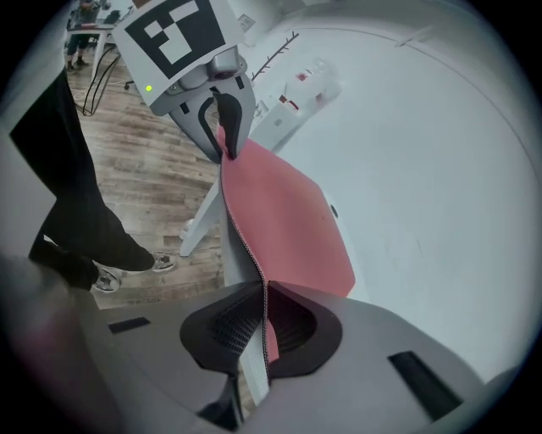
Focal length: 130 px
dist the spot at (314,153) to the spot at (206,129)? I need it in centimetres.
86.6 cm.
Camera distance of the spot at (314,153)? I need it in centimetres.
81.8 cm.
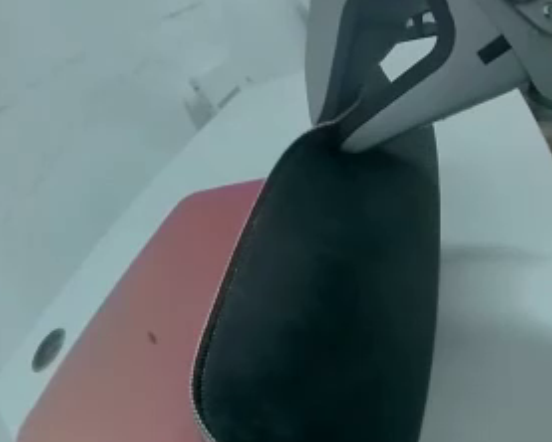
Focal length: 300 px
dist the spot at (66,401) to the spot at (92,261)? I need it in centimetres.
26.9 cm.
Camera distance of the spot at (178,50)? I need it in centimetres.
89.4 cm.
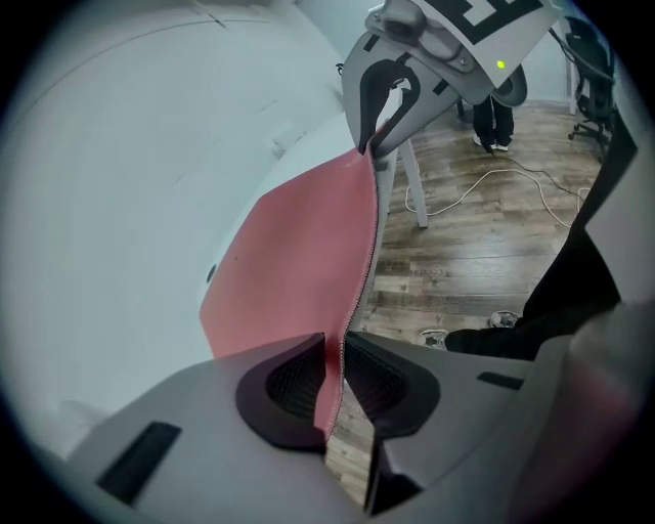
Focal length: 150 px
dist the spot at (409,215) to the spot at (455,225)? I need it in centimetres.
30.0 cm.
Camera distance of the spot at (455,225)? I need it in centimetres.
72.8 cm.
